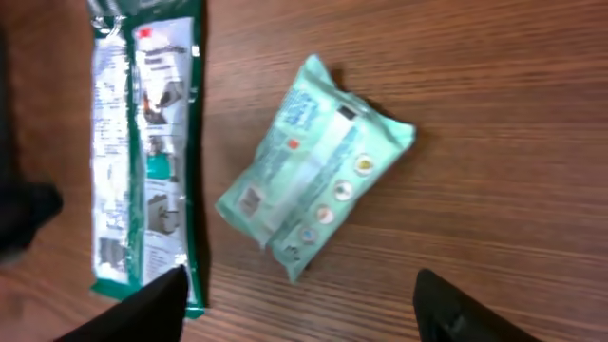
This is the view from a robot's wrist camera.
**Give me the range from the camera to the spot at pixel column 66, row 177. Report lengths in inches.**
That's 14.0 inches.

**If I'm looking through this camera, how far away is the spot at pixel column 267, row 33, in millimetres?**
223 millimetres from the camera.

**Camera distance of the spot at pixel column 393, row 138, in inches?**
Around 6.7 inches.

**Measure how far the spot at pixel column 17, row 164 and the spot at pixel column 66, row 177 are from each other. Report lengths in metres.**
Somewhere around 0.114 metres.

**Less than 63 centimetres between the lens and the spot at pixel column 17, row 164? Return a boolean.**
True

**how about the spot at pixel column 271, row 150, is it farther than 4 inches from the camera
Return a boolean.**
True

